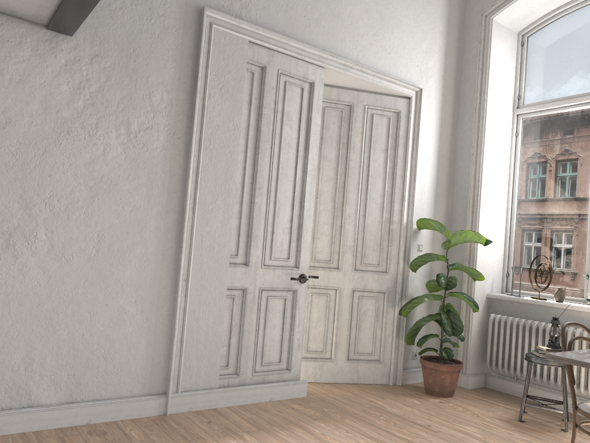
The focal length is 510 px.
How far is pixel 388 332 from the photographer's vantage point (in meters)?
4.95

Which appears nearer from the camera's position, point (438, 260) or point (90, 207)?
point (90, 207)

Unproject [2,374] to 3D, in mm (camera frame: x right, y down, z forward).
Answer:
(-1733, 877, 3029)

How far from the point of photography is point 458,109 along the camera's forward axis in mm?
5448

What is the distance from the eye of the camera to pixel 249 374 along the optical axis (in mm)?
4034

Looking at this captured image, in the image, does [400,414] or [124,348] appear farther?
[400,414]

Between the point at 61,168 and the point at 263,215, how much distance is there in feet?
5.01

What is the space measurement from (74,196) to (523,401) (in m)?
3.71

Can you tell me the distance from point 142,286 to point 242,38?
202 centimetres

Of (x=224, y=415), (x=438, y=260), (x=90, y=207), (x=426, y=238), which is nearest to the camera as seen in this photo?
(x=90, y=207)

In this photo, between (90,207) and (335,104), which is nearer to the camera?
(90,207)

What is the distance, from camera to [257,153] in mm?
4061

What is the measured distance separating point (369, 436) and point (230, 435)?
948mm

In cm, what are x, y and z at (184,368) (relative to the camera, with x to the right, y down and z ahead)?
(-80, 103, 369)

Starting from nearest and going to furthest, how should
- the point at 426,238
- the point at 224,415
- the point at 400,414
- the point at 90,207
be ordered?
the point at 90,207
the point at 224,415
the point at 400,414
the point at 426,238

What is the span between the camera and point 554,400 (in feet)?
14.0

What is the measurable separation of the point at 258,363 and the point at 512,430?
6.59ft

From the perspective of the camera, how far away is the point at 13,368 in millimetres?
3061

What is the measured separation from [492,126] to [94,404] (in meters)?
4.41

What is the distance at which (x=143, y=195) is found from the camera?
11.5 feet

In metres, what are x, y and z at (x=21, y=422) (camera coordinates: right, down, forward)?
(-1.64, 1.18, 3.06)

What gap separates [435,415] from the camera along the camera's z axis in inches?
161

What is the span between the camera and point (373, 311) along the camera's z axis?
4.94 meters
